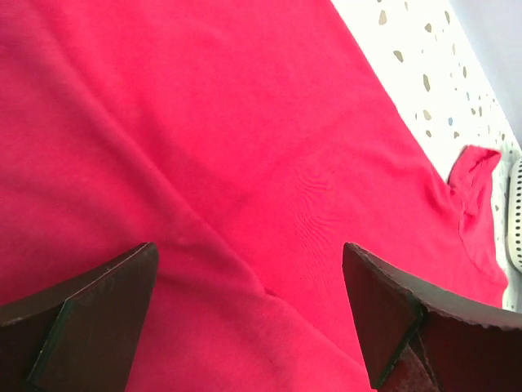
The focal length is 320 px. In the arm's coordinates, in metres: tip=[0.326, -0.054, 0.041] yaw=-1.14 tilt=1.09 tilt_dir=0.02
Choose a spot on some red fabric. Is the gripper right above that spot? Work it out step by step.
Red fabric: pixel (231, 134)
Where the gripper would land: (219, 248)
Gap right in the image ≈ 0.009 m
Gap up in the image ≈ 0.065 m
Image right, in the arm's axes = (cos(yaw), sin(yaw)) = (cos(-1.14), sin(-1.14)) = (0.418, -0.909)
Image up, in the arm's axes = (-sin(yaw), cos(yaw)) = (0.909, 0.418)
Move = gap right × image right + gap up × image up = 0.009 × (0.418, -0.909) + 0.065 × (0.909, 0.418) = (0.063, 0.019) m
Goal = tip + move = (0.326, -0.054) + (0.063, 0.019) = (0.389, -0.035) m
Length of the move = √(0.063² + 0.019²) = 0.066 m
Lined up (within 0.02 m)? 0.066 ≥ 0.02, so no
